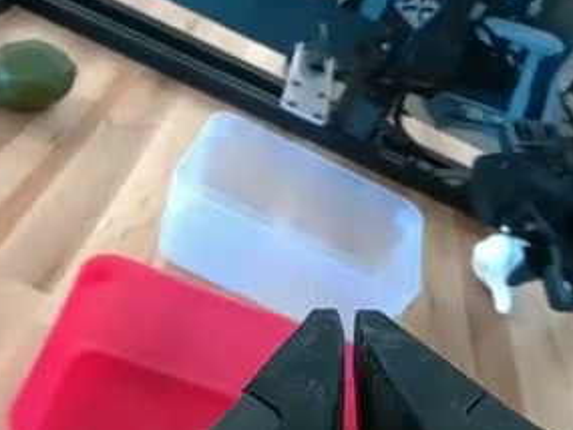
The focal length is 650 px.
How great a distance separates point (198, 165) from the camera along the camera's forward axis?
1.566 feet

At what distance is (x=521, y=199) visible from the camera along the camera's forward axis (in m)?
0.483

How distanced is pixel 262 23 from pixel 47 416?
1.360 metres

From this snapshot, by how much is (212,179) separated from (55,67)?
0.498 feet

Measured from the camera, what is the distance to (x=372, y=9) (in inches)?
62.87

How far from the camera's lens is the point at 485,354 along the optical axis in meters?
0.533

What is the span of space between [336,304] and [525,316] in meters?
0.244

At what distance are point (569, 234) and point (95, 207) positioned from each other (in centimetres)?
35.8

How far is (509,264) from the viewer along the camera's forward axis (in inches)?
22.79

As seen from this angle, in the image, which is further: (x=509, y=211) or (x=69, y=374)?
(x=509, y=211)

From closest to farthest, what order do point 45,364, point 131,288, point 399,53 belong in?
point 45,364
point 131,288
point 399,53

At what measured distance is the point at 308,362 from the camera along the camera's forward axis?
3.21 inches

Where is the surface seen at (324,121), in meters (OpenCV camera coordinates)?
(0.040, -0.098, 0.686)

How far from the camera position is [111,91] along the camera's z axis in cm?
60.2

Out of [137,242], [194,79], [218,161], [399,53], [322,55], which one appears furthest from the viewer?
[322,55]

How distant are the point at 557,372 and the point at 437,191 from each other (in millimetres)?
229

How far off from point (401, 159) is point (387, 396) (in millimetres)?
637

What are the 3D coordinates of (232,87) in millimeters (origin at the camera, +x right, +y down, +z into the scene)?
(-55, -130, 670)

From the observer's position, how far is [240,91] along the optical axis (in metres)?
0.670

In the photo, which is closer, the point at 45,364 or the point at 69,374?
the point at 45,364

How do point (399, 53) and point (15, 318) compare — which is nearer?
point (15, 318)

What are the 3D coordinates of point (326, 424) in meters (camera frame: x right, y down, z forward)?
(0.004, 0.021, 0.065)

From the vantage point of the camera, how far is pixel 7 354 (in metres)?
0.355
